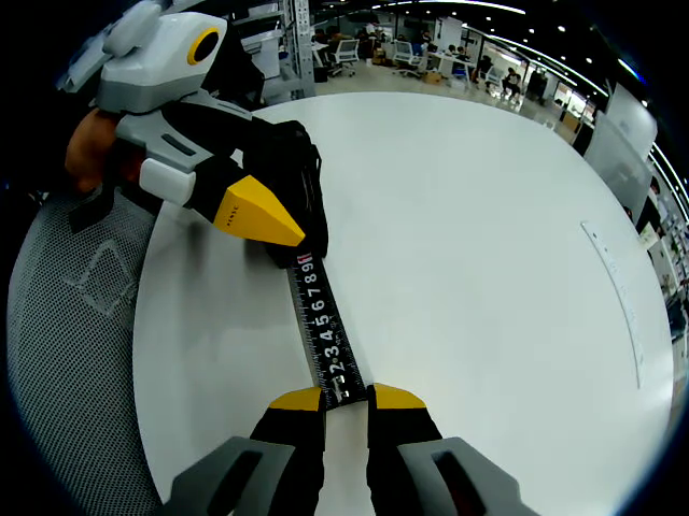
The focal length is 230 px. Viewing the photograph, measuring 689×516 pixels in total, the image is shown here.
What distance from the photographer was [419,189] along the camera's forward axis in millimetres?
211

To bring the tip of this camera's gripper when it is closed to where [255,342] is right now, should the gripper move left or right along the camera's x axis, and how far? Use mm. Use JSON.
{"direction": "left", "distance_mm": 66}

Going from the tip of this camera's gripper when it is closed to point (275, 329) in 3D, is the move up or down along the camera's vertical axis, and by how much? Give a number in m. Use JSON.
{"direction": "up", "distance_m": 0.024}

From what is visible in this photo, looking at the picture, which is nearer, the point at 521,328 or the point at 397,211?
the point at 521,328

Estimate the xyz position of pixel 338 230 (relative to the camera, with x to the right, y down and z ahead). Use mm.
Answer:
(-7, -35, 184)

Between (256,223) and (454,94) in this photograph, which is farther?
(454,94)

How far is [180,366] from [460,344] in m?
0.205

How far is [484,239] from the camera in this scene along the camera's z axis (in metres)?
0.182

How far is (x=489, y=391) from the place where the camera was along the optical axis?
0.394ft

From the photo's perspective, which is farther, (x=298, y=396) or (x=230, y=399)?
(x=230, y=399)

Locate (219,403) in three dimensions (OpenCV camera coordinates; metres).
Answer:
(-0.086, 0.088, 0.118)

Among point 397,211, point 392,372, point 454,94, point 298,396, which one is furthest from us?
point 454,94

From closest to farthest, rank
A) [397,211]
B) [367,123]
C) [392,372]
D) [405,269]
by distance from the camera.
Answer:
[392,372] < [405,269] < [397,211] < [367,123]

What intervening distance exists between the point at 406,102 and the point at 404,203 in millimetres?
331

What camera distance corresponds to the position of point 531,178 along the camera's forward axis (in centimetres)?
24.7

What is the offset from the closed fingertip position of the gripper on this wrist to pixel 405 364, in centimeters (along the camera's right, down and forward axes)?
(3.3, -0.4, 0.8)

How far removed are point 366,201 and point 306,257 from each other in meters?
0.087

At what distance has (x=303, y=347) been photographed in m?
0.140

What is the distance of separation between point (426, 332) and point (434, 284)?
38 mm

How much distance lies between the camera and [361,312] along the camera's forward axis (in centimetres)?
15.1

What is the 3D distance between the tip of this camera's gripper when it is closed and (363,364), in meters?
0.011

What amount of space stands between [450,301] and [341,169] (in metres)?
0.171

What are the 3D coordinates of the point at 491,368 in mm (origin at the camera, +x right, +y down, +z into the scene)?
(102, 67, 128)

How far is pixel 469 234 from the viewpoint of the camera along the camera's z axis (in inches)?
7.24

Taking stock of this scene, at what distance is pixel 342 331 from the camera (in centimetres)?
12.2

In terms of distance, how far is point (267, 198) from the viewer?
11.1 cm

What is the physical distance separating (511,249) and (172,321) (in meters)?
0.311
